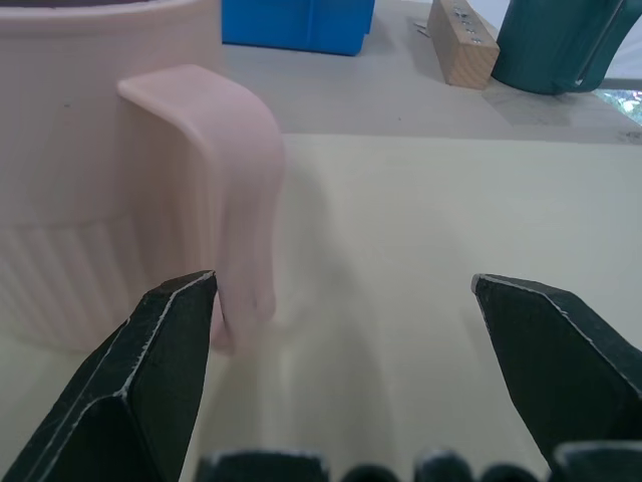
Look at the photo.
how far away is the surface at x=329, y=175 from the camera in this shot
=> ~21.1 cm
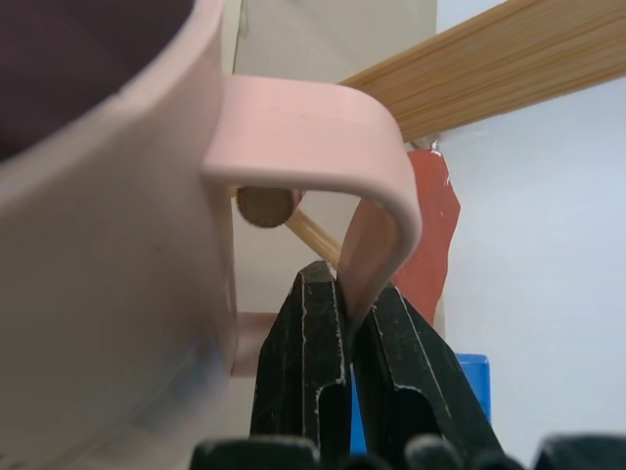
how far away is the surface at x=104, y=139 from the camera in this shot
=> ~4.6 cm
